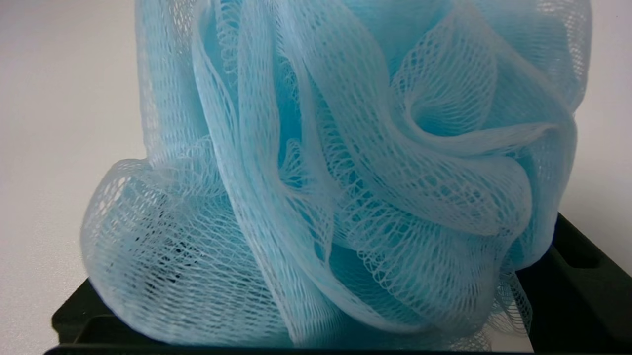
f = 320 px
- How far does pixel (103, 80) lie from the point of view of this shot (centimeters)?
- approx. 19.0 centimeters
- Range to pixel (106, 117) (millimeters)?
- approx. 184 millimeters
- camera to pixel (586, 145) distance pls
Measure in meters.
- approx. 0.167 meters
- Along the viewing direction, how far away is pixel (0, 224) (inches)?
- approx. 6.7 inches
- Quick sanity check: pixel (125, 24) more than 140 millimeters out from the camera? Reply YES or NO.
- YES
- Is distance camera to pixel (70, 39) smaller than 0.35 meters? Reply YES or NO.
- YES
